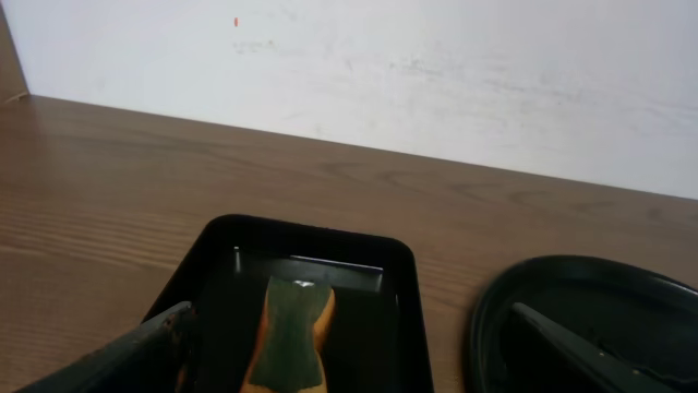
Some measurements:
- Measure how far the small rectangular tray near <248, 249> is from the gripper's fingertips. No need to be exact.
- around 27 centimetres
